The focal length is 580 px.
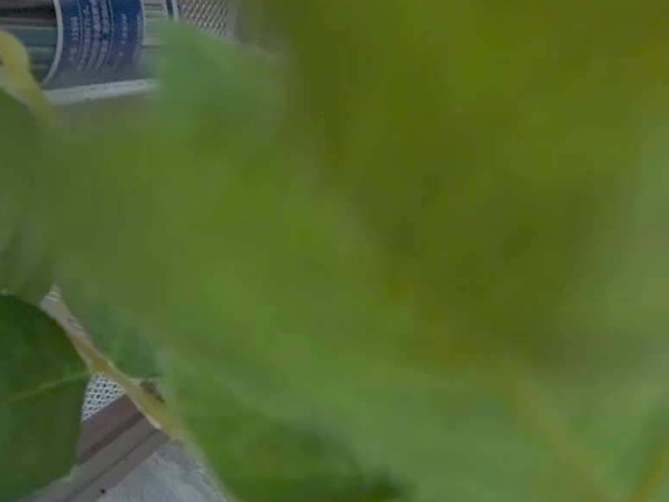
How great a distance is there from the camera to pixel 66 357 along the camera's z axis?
0.111 metres

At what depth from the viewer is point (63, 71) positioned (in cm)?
27.8

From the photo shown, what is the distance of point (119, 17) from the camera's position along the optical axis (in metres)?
0.289

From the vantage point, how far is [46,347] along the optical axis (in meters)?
0.107
